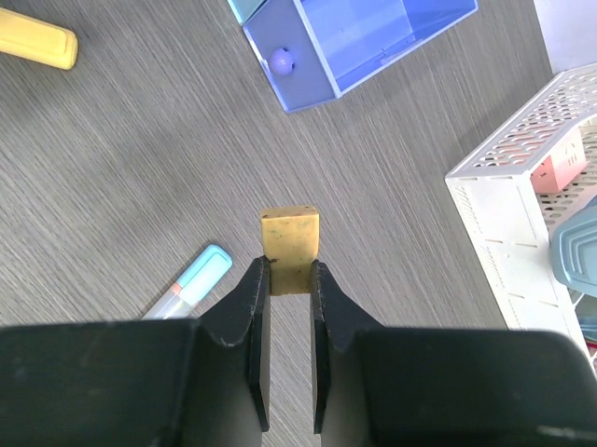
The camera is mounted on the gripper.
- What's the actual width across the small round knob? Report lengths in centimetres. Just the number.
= 1.8
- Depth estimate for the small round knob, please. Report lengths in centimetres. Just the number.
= 25.3
